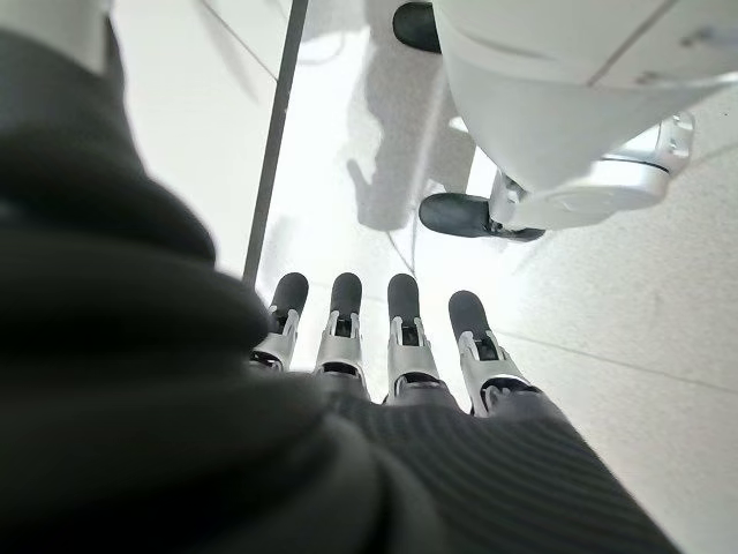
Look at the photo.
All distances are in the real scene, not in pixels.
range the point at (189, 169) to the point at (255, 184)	0.13 m.
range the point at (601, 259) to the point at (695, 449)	0.31 m.
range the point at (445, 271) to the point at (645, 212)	0.28 m.
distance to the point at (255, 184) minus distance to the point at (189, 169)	0.12 m.
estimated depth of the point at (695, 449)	0.48 m.
